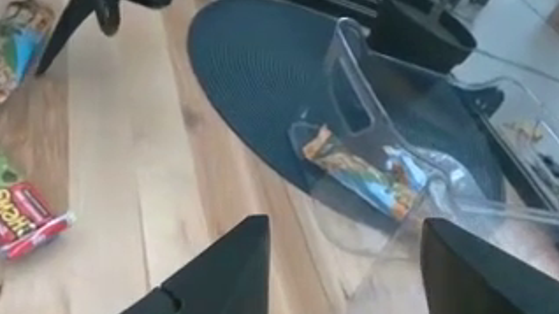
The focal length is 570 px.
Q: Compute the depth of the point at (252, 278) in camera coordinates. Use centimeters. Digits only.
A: 8.2
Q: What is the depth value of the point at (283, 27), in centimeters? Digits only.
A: 66.9
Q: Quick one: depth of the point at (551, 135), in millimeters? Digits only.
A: 579
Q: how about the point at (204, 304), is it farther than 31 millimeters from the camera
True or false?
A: true
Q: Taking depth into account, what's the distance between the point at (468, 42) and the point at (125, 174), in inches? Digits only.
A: 17.0
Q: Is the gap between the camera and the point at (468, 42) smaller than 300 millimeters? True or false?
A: false
